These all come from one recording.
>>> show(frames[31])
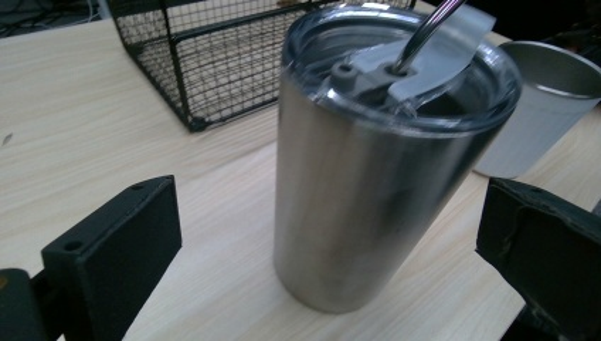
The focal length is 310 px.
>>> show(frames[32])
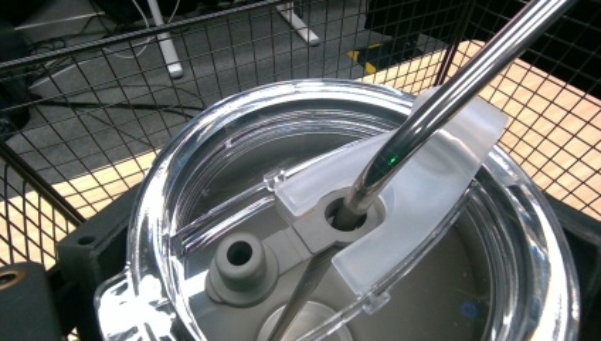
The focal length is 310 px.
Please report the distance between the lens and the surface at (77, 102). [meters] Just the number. 1.349
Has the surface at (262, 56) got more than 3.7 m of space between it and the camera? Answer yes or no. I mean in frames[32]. No.
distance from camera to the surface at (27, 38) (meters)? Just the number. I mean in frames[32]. 1.632
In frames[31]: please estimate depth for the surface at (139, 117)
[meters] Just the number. 0.323
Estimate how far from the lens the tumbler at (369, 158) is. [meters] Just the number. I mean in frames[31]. 0.103
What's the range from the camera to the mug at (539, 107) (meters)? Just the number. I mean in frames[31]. 0.240
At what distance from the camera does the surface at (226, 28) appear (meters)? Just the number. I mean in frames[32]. 1.780
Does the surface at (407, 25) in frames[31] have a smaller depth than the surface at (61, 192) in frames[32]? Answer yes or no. Yes.
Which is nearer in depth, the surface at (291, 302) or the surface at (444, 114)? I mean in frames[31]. surface at (444, 114)
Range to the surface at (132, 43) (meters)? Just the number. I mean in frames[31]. 0.358
